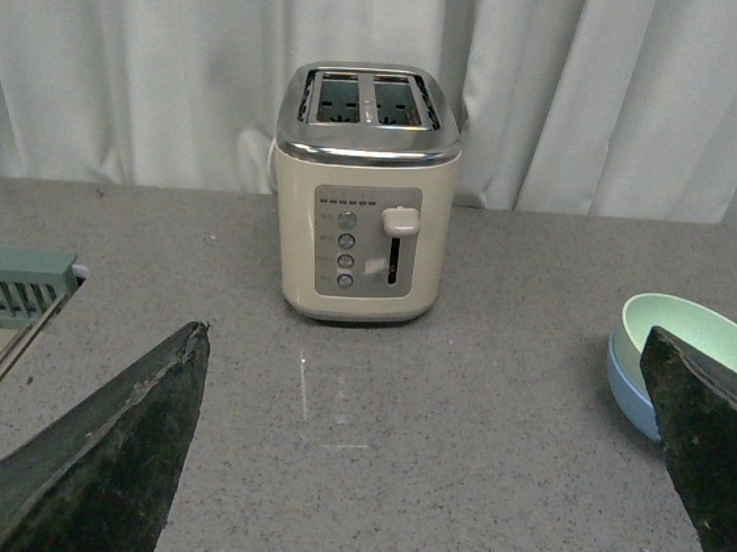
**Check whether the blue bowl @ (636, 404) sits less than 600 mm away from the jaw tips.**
Yes

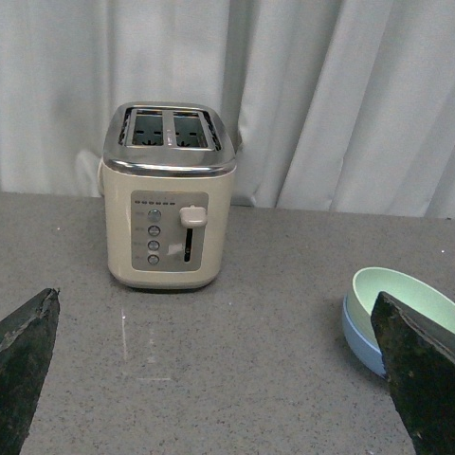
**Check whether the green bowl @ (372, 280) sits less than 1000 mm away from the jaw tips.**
Yes

